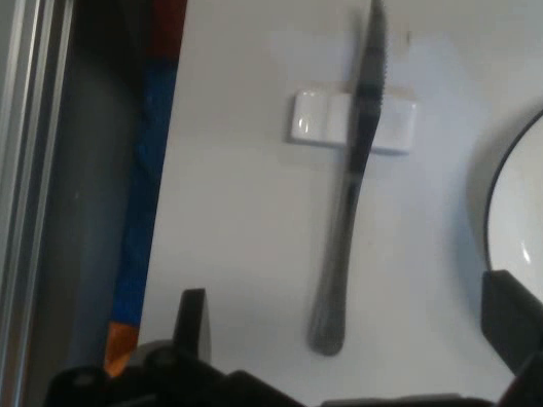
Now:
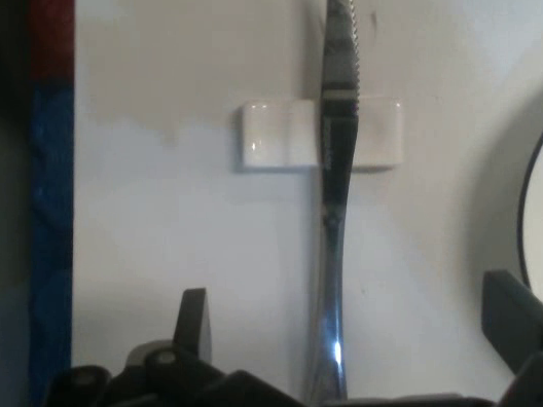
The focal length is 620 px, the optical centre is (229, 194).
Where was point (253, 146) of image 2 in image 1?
[300, 123]
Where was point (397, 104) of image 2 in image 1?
[413, 104]
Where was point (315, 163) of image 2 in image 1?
[344, 142]
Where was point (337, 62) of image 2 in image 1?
[371, 67]
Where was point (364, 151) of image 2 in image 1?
[383, 137]
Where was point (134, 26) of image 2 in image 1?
[226, 23]
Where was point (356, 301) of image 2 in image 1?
[362, 252]
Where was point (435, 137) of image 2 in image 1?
[442, 134]
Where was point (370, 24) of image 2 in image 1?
[404, 40]
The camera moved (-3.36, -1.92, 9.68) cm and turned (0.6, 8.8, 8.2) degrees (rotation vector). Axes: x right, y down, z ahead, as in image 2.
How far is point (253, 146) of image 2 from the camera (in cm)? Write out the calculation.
Same point in image 1: (300, 123)
Lens distortion: small
With the camera's turn undone = (300, 123) rotated by (-0.6, -8.8, -8.2) degrees = (194, 127)
Shift in x = 194 - 253 = -59 px
Pixels from centre = 194 - 229 = -35 px
Depth = (focal length × move right - pixels from centre × move ahead) / shift = (620 × (-3.36) - (-35) × 9.68) / (-59) = (-2083.2 - (-338.8)) / (-59) = -1744.4 / (-59) = 29.6 cm
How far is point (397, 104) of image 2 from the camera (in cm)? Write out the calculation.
Same point in image 1: (413, 104)
Lens distortion: small
With the camera's turn undone = (413, 104) rotated by (-0.6, -8.8, -8.2) degrees = (300, 95)
Shift in x = 300 - 397 = -97 px
Pixels from centre = 300 - 229 = 71 px
Depth = (focal length × move right - pixels from centre × move ahead) / shift = (620 × (-3.36) - 71 × 9.68) / (-97) = (-2083.2 - 687.28) / (-97) = -2770.48 / (-97) = 28.6 cm
